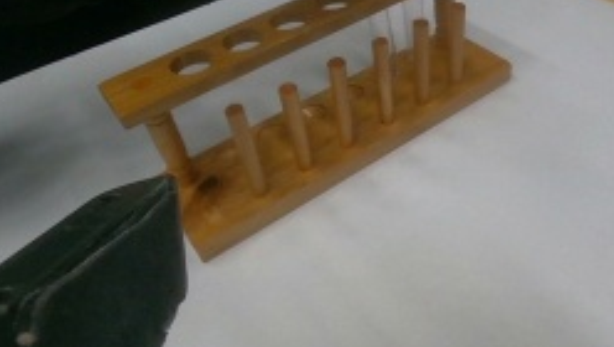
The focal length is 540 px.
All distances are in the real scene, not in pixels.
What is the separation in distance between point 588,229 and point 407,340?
115mm

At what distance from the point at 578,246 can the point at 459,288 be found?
0.221 ft

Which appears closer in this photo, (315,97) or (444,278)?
(444,278)

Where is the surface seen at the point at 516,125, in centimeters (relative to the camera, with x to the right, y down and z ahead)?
(13.7, -3.2, 33.5)

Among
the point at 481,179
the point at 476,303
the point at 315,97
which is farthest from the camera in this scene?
the point at 315,97

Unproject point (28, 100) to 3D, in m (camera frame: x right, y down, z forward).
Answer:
(-0.212, -0.057, 0.452)

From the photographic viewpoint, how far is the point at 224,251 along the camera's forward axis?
305mm

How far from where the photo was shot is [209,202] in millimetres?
314

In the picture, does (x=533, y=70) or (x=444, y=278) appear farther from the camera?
(x=533, y=70)

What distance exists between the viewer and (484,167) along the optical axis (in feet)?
1.030

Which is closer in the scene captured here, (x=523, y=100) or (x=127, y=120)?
(x=127, y=120)

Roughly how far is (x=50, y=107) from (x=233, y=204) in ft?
0.691

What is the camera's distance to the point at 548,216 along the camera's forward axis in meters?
0.279

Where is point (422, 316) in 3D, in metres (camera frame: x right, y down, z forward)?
(0.056, 0.068, 0.254)

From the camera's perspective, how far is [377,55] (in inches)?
11.82

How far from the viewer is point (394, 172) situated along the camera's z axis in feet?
1.068

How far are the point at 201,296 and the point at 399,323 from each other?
0.339ft

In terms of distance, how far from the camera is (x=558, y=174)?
298mm

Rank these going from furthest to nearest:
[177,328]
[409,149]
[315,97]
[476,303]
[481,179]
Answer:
1. [315,97]
2. [409,149]
3. [481,179]
4. [177,328]
5. [476,303]

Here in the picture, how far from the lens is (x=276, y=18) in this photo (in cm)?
31.1

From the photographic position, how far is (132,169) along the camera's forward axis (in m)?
0.371

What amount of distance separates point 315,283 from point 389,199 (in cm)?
6.7

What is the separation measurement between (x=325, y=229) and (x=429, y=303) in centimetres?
7.5
